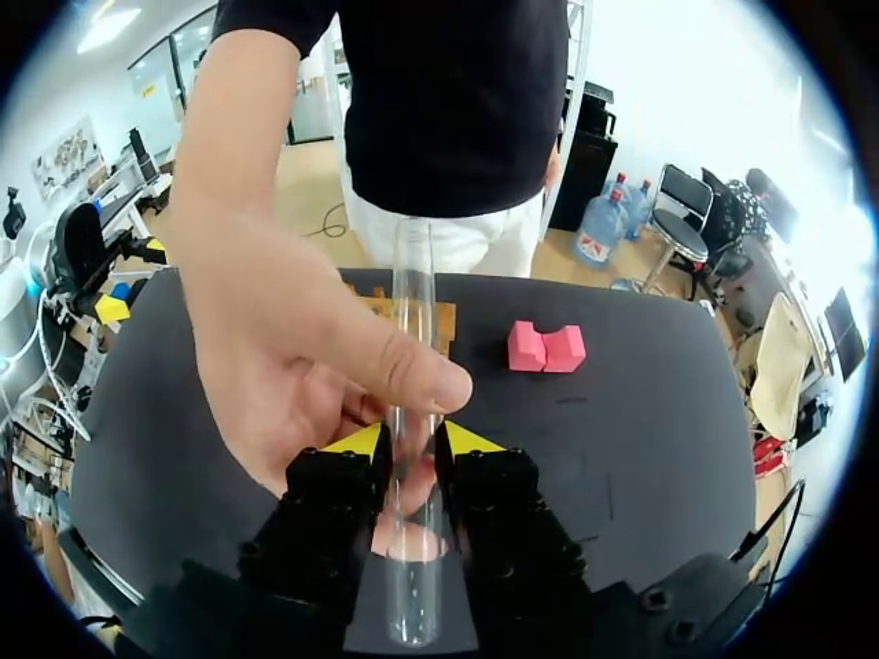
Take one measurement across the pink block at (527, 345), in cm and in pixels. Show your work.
True size ~ 5.5 cm
Edge pixels: (527, 321), (527, 371)
Apparent size = 371 - 321 = 50 px
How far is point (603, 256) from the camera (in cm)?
142.6
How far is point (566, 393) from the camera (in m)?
0.296
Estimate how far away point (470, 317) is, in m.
0.358
